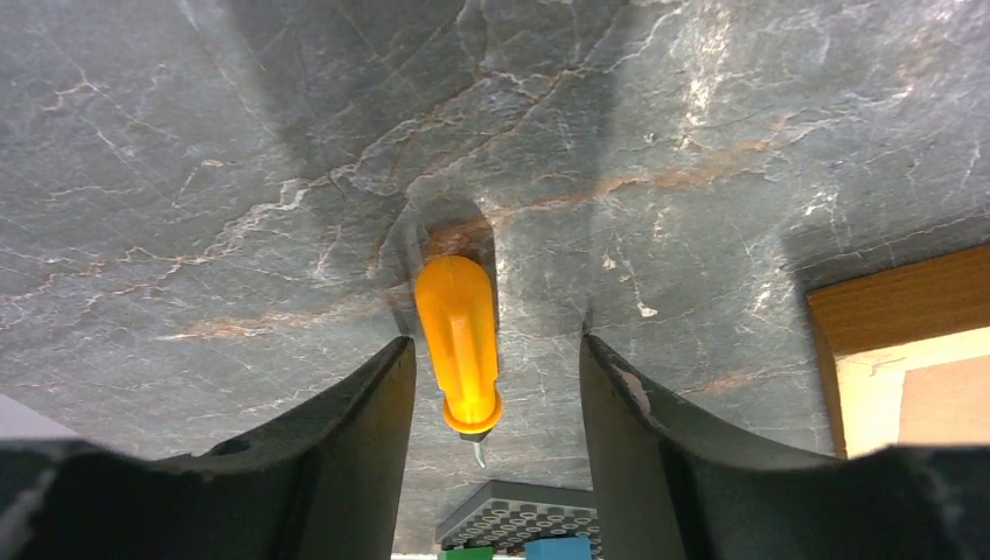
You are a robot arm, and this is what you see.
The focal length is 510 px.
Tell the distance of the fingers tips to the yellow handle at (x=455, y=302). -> Measured at the fingertips, my distance to the yellow handle is 38 mm.
